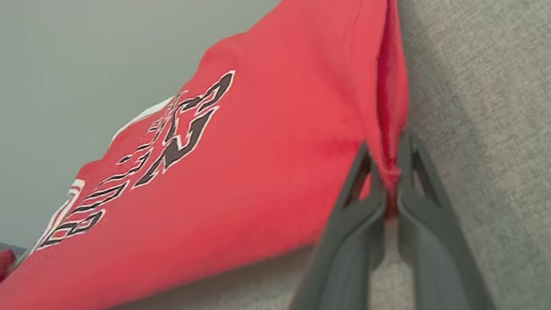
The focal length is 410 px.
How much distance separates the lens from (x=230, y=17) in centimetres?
61.9

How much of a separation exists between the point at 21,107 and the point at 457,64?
2.436ft

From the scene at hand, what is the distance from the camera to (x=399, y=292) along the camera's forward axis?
0.12m

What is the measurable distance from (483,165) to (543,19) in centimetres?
5.4

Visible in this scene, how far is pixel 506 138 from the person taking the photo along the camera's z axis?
0.367ft

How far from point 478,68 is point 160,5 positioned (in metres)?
0.55

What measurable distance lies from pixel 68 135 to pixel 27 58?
162 millimetres

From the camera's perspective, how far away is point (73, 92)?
710 mm

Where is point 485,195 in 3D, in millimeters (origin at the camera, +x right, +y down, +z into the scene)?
(60, 13, 111)

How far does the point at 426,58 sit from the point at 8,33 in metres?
0.64

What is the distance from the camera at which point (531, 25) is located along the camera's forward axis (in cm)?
11.9

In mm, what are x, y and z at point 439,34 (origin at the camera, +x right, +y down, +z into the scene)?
(64, -47, 150)

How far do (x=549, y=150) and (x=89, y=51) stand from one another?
66.6cm

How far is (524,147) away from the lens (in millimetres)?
106

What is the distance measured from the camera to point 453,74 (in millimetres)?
136

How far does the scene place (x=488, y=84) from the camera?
12.3cm

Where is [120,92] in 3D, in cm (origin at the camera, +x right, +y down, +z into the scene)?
(-23.9, -10.2, 71.5)

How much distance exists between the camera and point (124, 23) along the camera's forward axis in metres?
0.62
